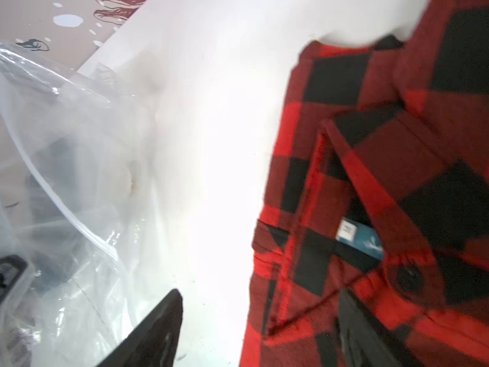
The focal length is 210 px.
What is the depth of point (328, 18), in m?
0.188
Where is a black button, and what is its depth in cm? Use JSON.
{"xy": [410, 279], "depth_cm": 11.3}
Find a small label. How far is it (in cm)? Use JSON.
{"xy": [347, 230], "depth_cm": 13.8}
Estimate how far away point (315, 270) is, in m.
0.144
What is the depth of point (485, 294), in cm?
10.3
